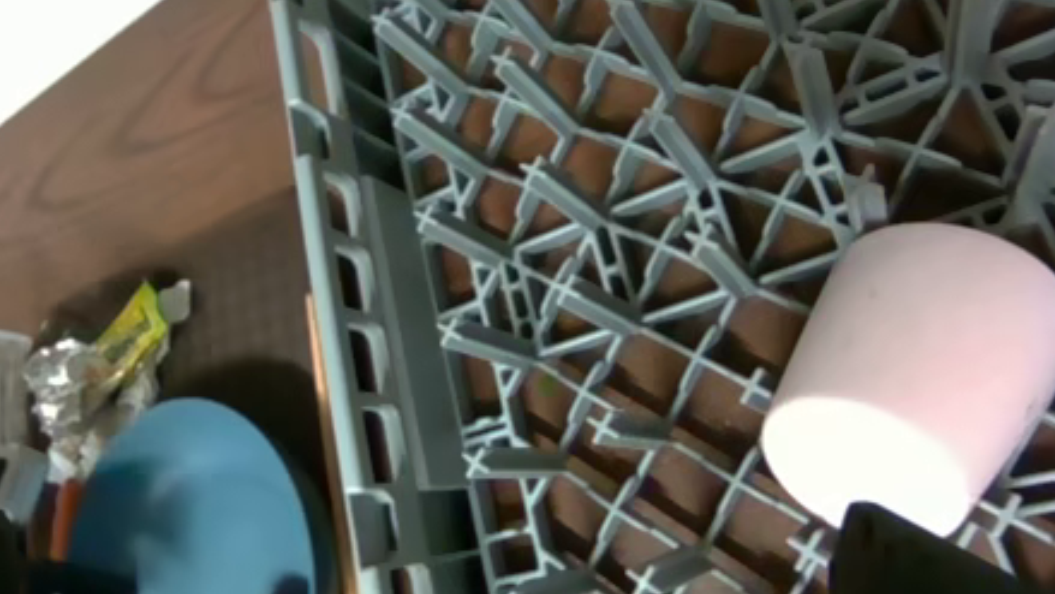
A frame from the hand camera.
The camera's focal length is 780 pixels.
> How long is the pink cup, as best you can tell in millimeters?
It measures roughly 103 millimeters.
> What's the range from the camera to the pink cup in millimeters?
The depth is 225 millimeters.
